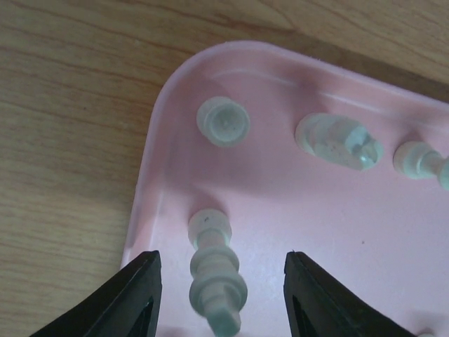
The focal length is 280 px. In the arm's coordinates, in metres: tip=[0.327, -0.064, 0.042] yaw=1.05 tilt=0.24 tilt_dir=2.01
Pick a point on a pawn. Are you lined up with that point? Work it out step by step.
Pawn: at (417, 161)
Going straight down, the gripper lands at: (223, 268)
Error right in the image: about 0.084 m
Error up in the image: about 0.033 m
Image right, in the arm's axes = (cos(yaw), sin(yaw)) = (cos(1.05), sin(1.05)) = (0.498, 0.867)
Image up, in the arm's axes = (-sin(yaw), cos(yaw)) = (-0.867, 0.498)
Move = error right * image right + error up * image up = 0.084 * (0.498, 0.867) + 0.033 * (-0.867, 0.498) = (0.013, 0.089) m
Target = tip + move = (0.327, -0.064) + (0.013, 0.089) = (0.340, 0.025) m
Length of the move = sqrt(0.013^2 + 0.089^2) = 0.090 m
Lined up (within 0.02 m)? 0.090 >= 0.02, so no
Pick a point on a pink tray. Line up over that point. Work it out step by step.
Pink tray: at (373, 225)
Going straight down, the gripper lands at: (223, 268)
Error right in the image: about 0.076 m
Error up in the image: about 0.000 m
Image right, in the arm's axes = (cos(yaw), sin(yaw)) = (cos(1.05), sin(1.05)) = (0.498, 0.867)
Image up, in the arm's axes = (-sin(yaw), cos(yaw)) = (-0.867, 0.498)
Move = error right * image right + error up * image up = 0.076 * (0.498, 0.867) + 0.000 * (-0.867, 0.498) = (0.038, 0.066) m
Target = tip + move = (0.327, -0.064) + (0.038, 0.066) = (0.365, 0.002) m
Length of the move = sqrt(0.038^2 + 0.066^2) = 0.076 m
Lined up before moving (within 0.02 m)? 0.076 >= 0.02, so no
